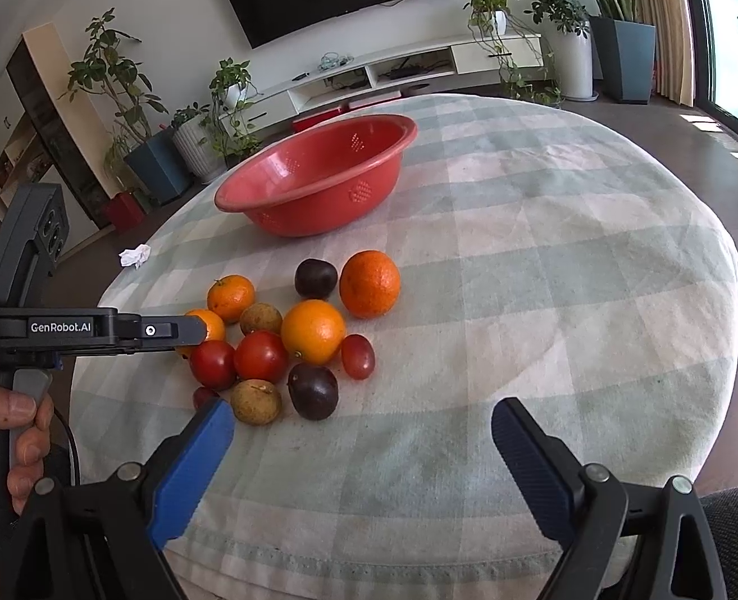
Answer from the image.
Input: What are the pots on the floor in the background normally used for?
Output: They are used for growing and displaying plants.
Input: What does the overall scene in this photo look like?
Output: Assorted round fruits and a red plastic basin sit on a table covered with a pale checkered cloth. Black gripper jaws with blue pads reach in from the bottom, and another device held by a hand is at the left. Behind the table are potted plants, a low white cabinet and a dark screen on the wall.
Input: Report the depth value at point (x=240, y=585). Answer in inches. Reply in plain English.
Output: Relative to the camera, point (x=240, y=585) sits at a depth of 4.3 in.
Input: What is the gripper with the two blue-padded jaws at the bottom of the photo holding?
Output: Nothing, its jaws are open.
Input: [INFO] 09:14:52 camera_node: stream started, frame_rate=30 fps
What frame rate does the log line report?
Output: 30 fps
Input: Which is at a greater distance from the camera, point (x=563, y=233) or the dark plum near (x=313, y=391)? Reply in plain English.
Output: Of point (x=563, y=233) and the dark plum near (x=313, y=391), the camera is farther from point (x=563, y=233).
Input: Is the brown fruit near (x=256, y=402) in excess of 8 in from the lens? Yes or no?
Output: no
